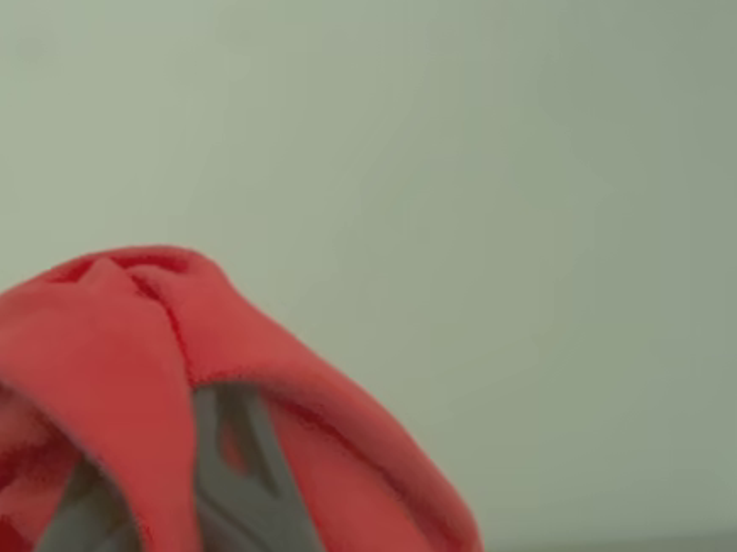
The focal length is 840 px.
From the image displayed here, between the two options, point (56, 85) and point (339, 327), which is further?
point (339, 327)

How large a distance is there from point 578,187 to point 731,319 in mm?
185

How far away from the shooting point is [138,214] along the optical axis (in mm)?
482

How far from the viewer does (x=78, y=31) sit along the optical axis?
43.8 cm

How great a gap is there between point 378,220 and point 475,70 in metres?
0.113

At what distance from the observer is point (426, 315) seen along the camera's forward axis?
0.588 meters

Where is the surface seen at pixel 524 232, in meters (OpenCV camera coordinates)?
(0.104, -0.029, 0.606)

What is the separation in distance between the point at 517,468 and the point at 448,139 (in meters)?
0.262

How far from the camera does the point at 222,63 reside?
0.478m

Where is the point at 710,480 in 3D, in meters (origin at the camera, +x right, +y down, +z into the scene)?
(0.286, 0.175, 0.756)

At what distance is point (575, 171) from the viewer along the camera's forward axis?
0.623 metres

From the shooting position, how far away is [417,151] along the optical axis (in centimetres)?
55.2

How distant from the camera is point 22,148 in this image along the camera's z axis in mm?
442

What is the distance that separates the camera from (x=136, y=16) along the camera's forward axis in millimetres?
449

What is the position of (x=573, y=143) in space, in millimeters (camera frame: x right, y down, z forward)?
(137, -90, 617)

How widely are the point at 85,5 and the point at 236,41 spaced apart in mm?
86

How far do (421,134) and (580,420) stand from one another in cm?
26.6

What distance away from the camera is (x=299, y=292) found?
54.2 centimetres

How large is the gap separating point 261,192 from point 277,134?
0.115ft

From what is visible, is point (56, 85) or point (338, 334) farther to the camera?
point (338, 334)
